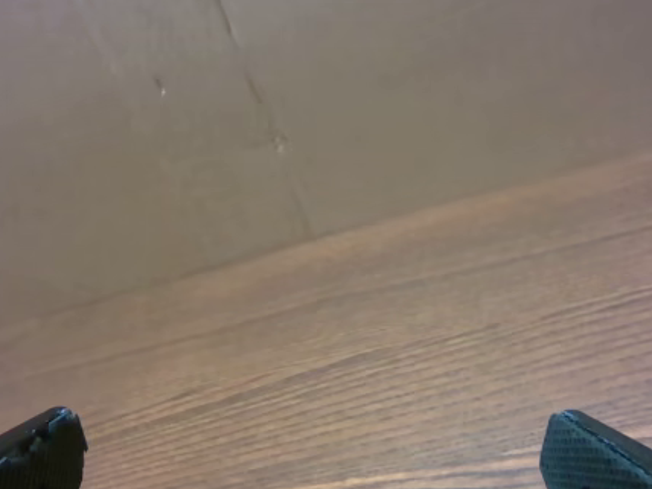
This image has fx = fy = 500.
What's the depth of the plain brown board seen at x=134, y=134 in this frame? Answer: 590 mm.
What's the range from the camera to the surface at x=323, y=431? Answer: 346 mm.
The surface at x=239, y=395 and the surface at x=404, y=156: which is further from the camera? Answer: The surface at x=404, y=156.
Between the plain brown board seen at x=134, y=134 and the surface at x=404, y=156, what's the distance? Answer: 325 mm.
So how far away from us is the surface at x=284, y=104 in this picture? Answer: 569 mm.
